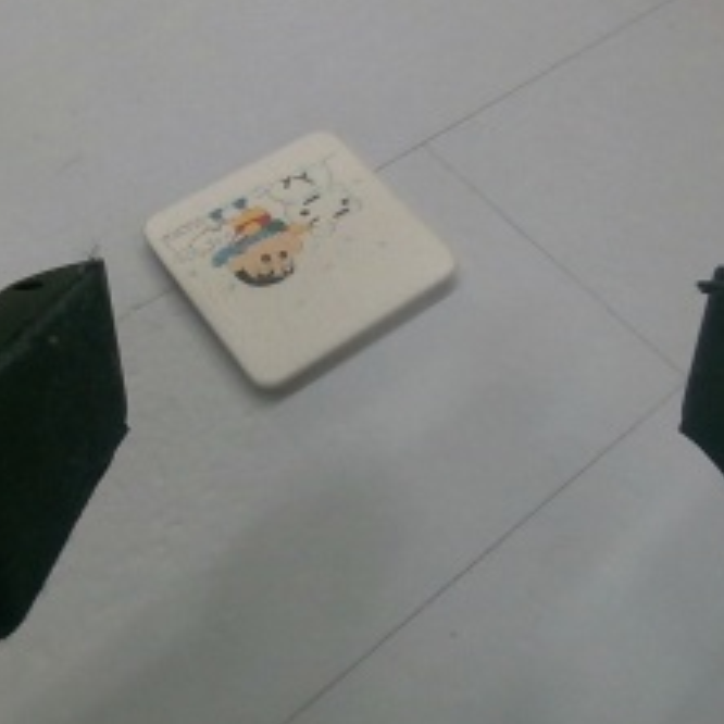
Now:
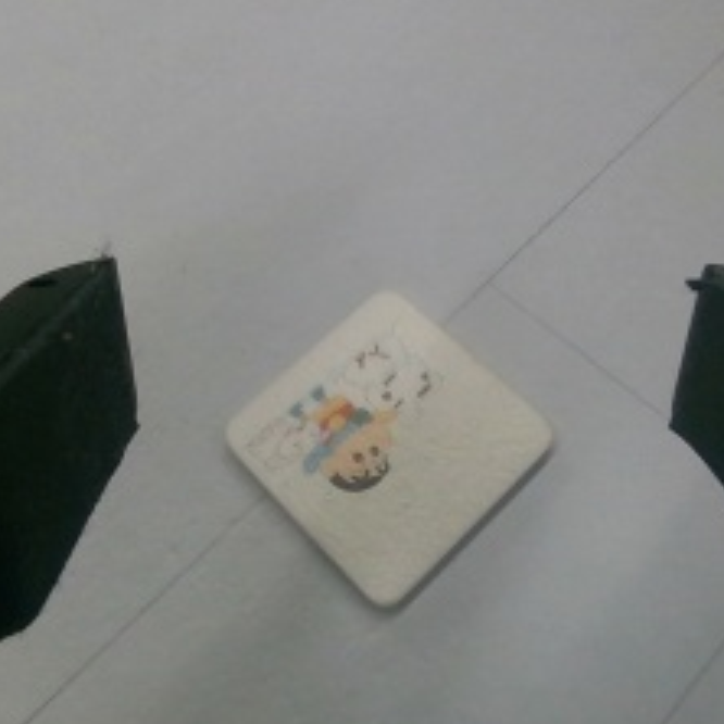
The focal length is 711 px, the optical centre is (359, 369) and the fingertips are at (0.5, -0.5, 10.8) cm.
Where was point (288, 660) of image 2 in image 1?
[162, 428]
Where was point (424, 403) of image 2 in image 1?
[339, 222]
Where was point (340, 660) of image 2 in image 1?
[212, 435]
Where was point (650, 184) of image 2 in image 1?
[591, 86]
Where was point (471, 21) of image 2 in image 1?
out of view
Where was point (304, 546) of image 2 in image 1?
[201, 334]
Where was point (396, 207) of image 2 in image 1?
[349, 72]
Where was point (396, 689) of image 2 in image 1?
[262, 466]
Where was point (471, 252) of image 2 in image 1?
[412, 117]
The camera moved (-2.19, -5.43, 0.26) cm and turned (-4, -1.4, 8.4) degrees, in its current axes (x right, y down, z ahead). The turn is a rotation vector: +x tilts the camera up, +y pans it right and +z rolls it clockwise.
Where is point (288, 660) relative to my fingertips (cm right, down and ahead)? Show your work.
Match in image 1: (162, 428)
Lens distortion: small
Without the rotation = (162, 428) rotated by (4, 1.4, -8.4) degrees = (188, 405)
Disparity in y = 405 − 660 = -255 px
Pixels from centre = 405 − 369 = 36 px
Depth = (focal length × move down − pixels from centre × move ahead) / disparity = (711 × (-5.43) − 36 × 0.26) / (-255) = (-3860.73 − 9.36) / (-255) = -3870.09 / (-255) = 15.2 cm
Right of the camera = (x − centre x) × depth / focal length = (288 − 359) × 15.2 / 711 = -1.5 cm
Down from the camera = (y − centre y) × depth / focal length = (660 − 369) × 15.2 / 711 = 6.2 cm
From the fingertips = (right, down, depth) − fingertips = (-1.5, 6.2, 15.2) − (0.5, -0.5, 10.8) = (-2.0, 6.7, 4.4) cm
If I closed now, would that point be between the fingertips? no
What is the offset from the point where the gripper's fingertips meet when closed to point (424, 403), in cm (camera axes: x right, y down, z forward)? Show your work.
Match in image 1: (339, 222)
Lens distortion: small
Without the rotation = (339, 222) rotated by (4, 1.4, -8.4) degrees = (331, 173)
Disparity in y = 173 − 403 = -230 px
Pixels from centre = 173 − 369 = -196 px
Depth = (focal length × move down − pixels from centre × move ahead) / disparity = (711 × (-5.43) − (-196) × 0.26) / (-230) = (-3860.73 − (-50.96)) / (-230) = -3809.77 / (-230) = 16.6 cm
Right of the camera = (x − centre x) × depth / focal length = (424 − 359) × 16.6 / 711 = 1.5 cm
Down from the camera = (y − centre y) × depth / focal length = (403 − 369) × 16.6 / 711 = 0.8 cm
From the fingertips = (right, down, depth) − fingertips = (1.5, 0.8, 16.6) − (0.5, -0.5, 10.8) = (1.0, 1.3, 5.8) cm
If I closed now, would that point be between the fingertips? no
